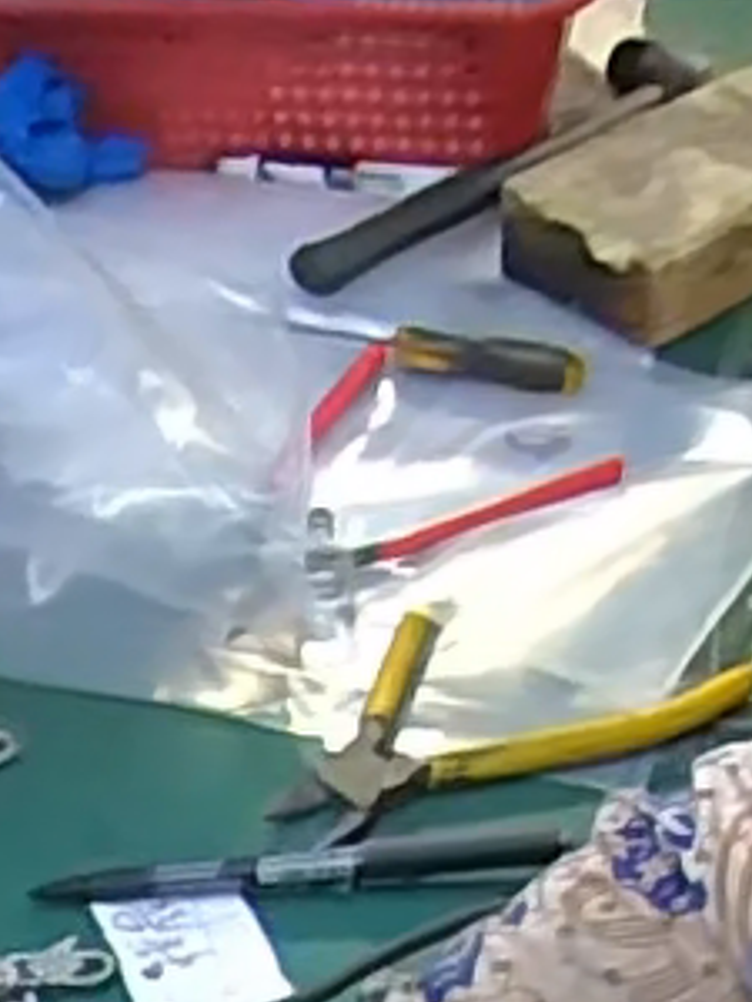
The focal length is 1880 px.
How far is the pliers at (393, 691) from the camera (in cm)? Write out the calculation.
Edges: (266, 817), (751, 663)
Real size across the line of sight ≈ 15.9 cm
Apparent size = √((751 − 266)² + (817 − 663)²) = 509 px
Depth = focal length × real size / apparent size = 1880 × 15.9 / 509 = 58.7 cm
